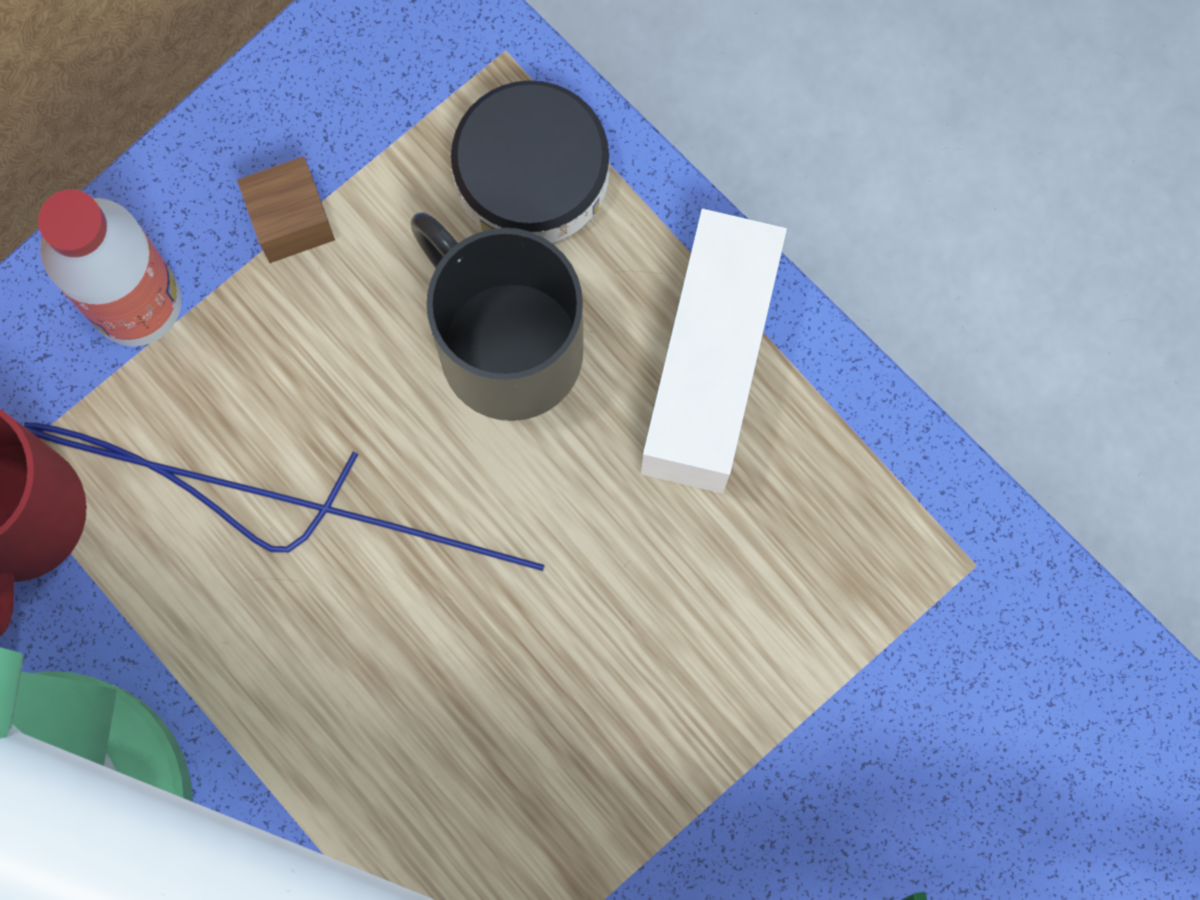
**Which one is closer up, point column 414, row 894 or the mug at column 503, row 318?**
Point column 414, row 894

**farther from camera: point column 1074, row 208 than the can at column 531, row 160? Reply YES or NO.**
YES

**is point column 802, row 773 closer than 20 inches to the camera
Reply YES or NO.**
NO

**does the block at column 713, row 351 sit further than 20 inches away from the lens
Reply YES or NO.**
YES

**Tell me the distance from the viewpoint to point column 469, row 368. Report lengths in inches. Round it.**
Roughly 43 inches

**If I'm looking through this camera, how far away is point column 766, row 772 (inches)? Round it.**
Roughly 45 inches

**Please report the distance between the lens and point column 290, row 547. Report lengths in inches. Round it.**
Roughly 46 inches

**If I'm looking through this camera, how far away is point column 490, row 126 (inches)? Round it.**
Roughly 46 inches

